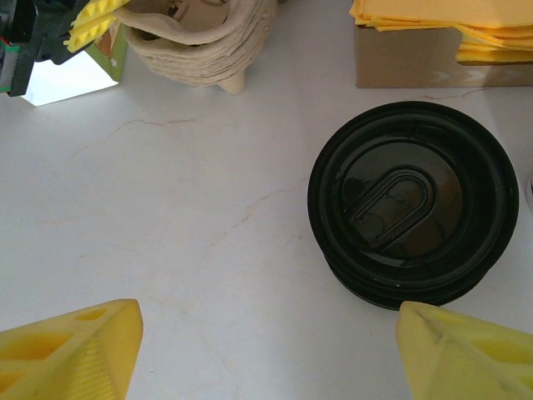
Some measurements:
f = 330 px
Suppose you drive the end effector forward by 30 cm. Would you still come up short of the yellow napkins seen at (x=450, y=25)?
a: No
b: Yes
a
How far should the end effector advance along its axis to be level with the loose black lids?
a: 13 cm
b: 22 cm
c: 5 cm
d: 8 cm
d
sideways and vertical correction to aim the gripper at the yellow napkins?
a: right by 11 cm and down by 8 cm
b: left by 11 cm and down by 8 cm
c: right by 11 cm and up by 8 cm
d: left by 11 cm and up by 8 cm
c
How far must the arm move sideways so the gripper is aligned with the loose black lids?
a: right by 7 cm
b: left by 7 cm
a
